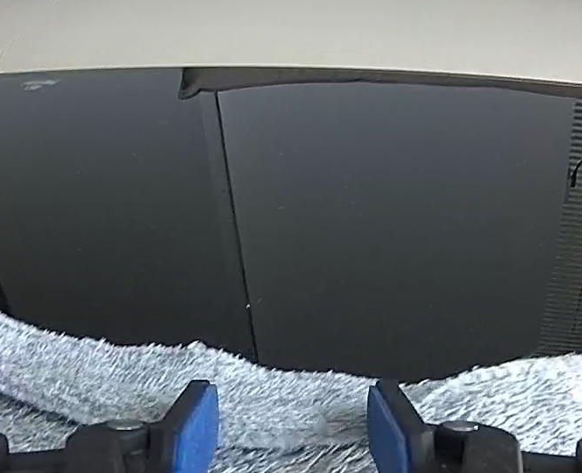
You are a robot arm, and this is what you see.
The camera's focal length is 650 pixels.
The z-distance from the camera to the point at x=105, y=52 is sixty-one centimetres.
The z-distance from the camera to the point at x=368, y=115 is thirty-six centimetres.
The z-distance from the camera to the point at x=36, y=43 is sixty-nine centimetres.
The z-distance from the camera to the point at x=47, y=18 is eighty centimetres.
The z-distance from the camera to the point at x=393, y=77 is forty-one centimetres.
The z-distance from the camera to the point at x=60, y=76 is forty-nine centimetres.
